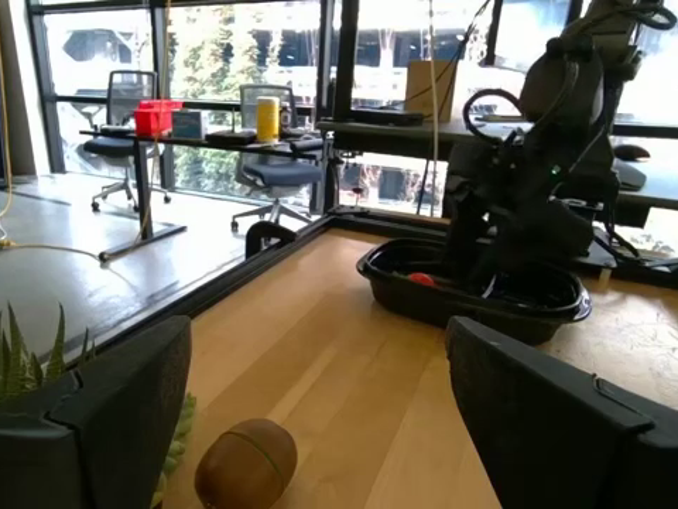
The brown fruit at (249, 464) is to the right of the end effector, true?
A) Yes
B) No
B
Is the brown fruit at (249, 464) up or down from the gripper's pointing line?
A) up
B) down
B
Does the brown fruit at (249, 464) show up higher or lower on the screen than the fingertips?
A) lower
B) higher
A
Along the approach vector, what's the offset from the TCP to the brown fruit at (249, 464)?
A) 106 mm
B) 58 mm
A
